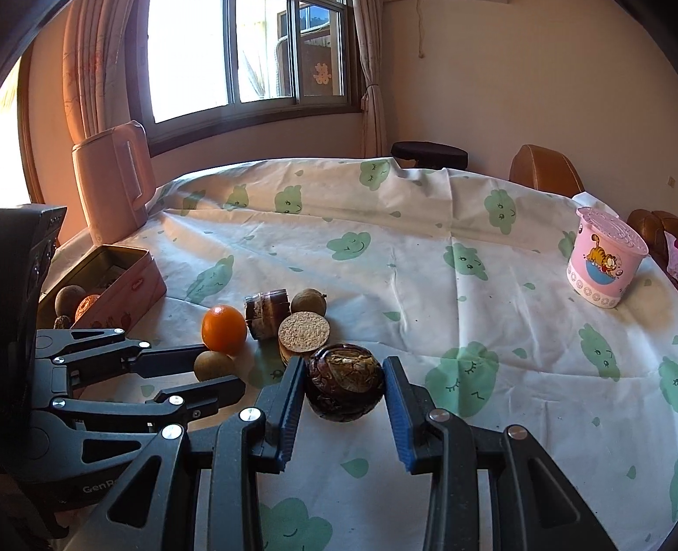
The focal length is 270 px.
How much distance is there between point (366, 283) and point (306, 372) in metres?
0.132

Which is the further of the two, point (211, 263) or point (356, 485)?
point (211, 263)

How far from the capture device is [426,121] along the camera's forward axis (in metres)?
2.028

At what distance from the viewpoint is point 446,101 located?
1.821 metres

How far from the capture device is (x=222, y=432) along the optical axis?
0.204ft

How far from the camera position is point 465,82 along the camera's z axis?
64.05 inches

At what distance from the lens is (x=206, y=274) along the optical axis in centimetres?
25.7

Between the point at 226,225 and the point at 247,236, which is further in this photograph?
the point at 226,225

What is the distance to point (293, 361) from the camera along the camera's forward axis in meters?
0.110

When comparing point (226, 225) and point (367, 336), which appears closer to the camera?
point (367, 336)

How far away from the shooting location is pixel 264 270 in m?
0.251

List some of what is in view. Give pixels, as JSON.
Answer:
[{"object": "pink cup", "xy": [605, 262]}]

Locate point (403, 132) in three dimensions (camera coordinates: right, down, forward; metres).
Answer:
(0.596, -1.342, 2.204)

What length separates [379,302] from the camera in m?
0.211

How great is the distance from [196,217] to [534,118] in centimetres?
239.7

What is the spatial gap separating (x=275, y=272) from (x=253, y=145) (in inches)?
55.52

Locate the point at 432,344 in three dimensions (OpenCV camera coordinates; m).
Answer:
(0.065, 0.047, 0.173)

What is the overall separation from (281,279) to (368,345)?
0.349 feet
